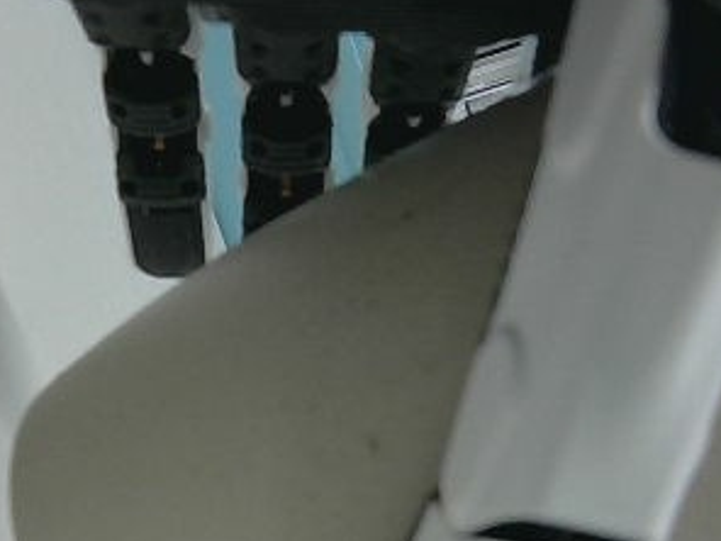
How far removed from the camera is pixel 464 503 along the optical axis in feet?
0.286

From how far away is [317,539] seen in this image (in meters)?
0.111

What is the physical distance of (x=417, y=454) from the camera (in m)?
0.107

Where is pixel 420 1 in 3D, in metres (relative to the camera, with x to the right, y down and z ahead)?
(0.005, -0.021, 0.088)

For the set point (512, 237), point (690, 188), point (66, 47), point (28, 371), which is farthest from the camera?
point (66, 47)

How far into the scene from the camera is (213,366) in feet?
0.383

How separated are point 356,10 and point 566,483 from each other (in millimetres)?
39

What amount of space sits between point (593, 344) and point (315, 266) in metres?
0.042

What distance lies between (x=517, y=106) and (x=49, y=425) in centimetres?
6.3

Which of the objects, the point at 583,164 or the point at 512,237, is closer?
the point at 583,164

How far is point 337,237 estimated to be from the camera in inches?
4.58

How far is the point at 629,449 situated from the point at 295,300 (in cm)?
4.4

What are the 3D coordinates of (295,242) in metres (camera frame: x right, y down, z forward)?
(-0.007, -0.003, 0.119)

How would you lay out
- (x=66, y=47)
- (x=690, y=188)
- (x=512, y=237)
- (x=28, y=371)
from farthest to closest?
1. (x=66, y=47)
2. (x=28, y=371)
3. (x=512, y=237)
4. (x=690, y=188)

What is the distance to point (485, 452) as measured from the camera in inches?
3.35

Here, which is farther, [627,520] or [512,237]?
[512,237]

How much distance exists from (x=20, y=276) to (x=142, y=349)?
0.172 m

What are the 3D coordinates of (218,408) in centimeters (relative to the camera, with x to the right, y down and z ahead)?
(-1.5, 1.4, 11.5)

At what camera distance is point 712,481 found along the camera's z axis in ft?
0.328

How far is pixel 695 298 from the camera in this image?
77mm

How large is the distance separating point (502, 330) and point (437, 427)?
0.024 meters

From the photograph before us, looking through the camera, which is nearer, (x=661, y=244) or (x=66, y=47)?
(x=661, y=244)

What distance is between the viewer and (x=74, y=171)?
0.350 metres
